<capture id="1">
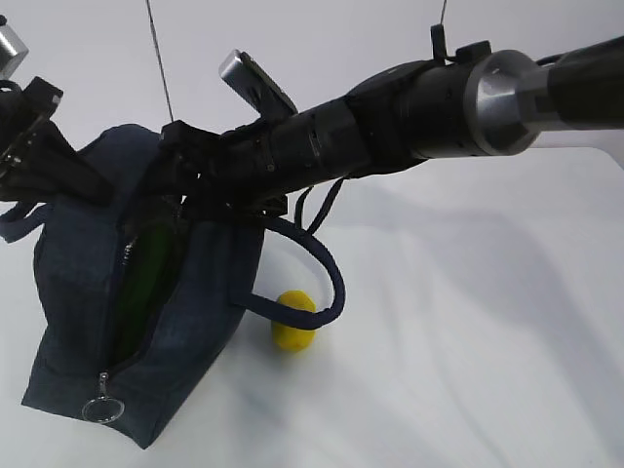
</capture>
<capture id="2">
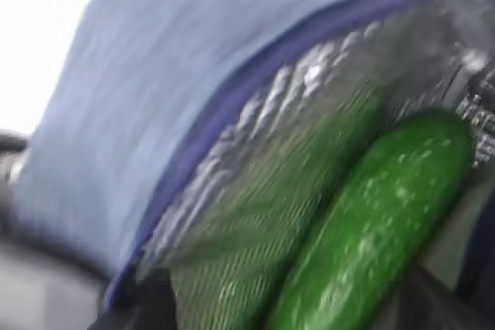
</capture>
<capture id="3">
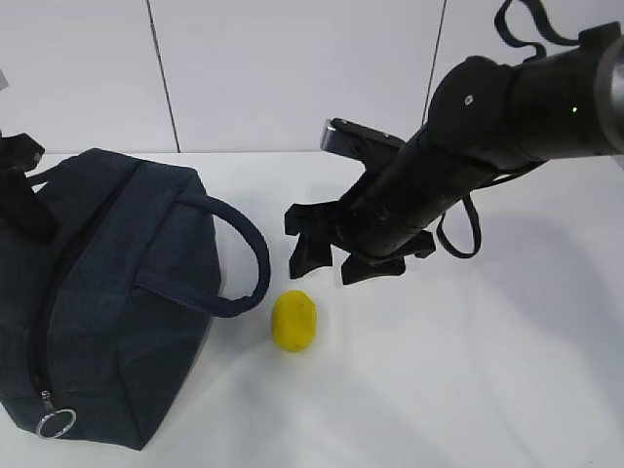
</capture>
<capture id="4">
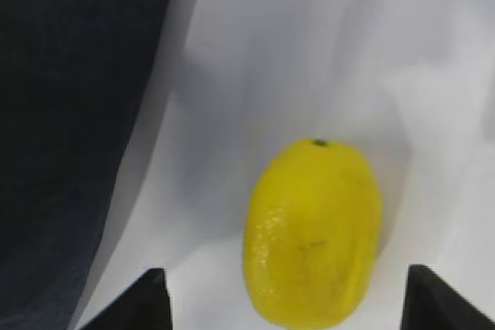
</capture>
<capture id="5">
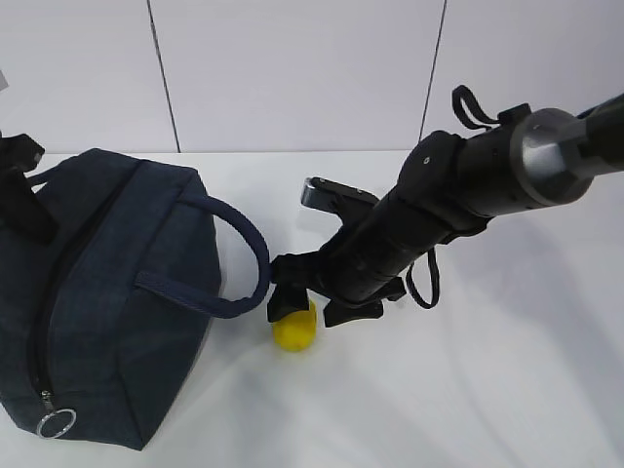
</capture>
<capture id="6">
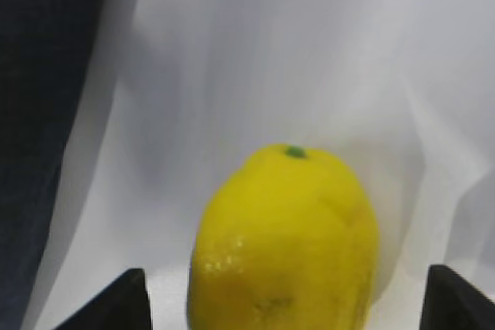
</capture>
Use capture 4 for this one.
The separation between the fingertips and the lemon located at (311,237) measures 51 millimeters.
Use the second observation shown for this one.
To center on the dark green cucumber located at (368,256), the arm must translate right.
